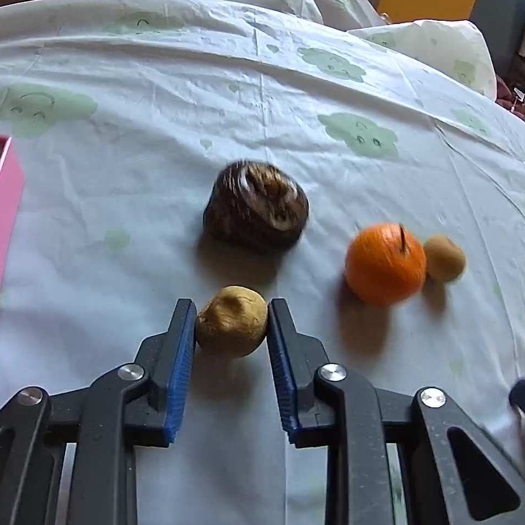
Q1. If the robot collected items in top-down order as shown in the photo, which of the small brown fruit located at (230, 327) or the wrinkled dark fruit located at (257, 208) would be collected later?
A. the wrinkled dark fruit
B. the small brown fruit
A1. B

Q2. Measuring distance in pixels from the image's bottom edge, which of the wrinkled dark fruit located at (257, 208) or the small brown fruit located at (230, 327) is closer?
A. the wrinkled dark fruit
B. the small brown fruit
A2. B

